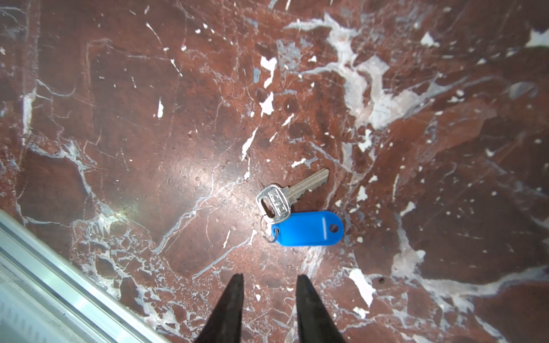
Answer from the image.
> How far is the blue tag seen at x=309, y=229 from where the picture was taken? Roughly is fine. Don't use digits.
thirteen centimetres
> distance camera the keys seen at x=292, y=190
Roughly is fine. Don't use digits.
thirteen centimetres
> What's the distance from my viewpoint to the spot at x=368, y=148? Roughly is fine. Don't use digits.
twelve centimetres
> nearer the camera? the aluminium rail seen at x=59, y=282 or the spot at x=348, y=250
the spot at x=348, y=250
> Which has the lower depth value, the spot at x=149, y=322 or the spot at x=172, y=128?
the spot at x=172, y=128
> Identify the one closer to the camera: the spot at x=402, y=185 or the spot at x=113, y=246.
the spot at x=402, y=185
